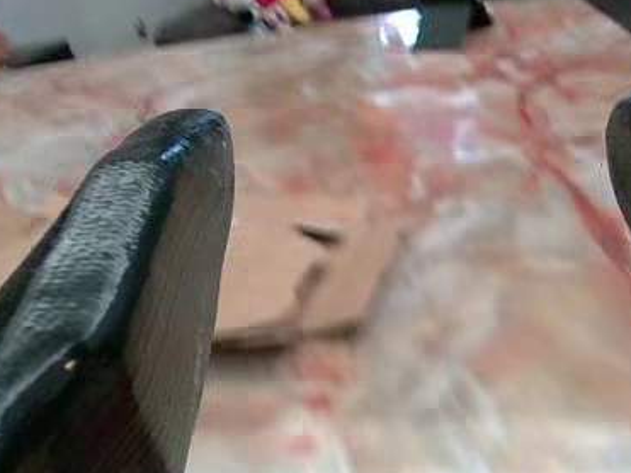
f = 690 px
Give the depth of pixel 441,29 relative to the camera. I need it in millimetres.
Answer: 780
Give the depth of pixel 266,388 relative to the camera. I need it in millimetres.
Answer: 320
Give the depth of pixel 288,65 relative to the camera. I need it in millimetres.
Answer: 831
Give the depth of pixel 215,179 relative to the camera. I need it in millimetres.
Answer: 88
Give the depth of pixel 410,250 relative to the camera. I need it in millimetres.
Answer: 402
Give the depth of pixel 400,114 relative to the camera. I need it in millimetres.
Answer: 609
